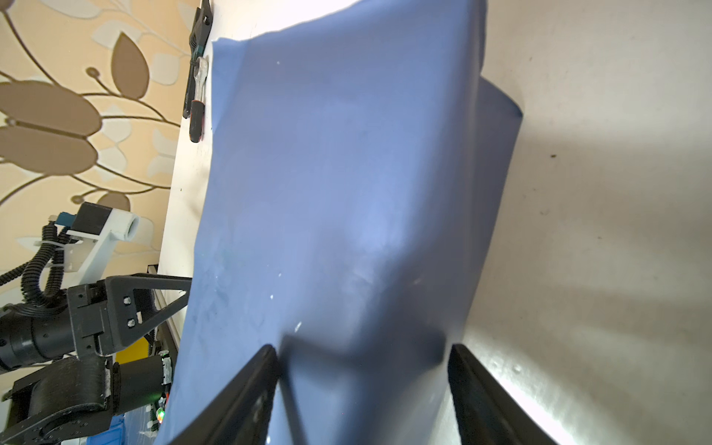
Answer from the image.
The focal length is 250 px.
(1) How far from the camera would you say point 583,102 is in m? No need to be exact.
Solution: 0.10
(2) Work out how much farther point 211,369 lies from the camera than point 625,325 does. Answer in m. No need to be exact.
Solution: 0.04
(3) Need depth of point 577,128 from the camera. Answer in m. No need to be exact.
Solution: 0.10
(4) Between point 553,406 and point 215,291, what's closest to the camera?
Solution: point 553,406
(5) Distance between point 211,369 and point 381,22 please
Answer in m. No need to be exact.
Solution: 0.16
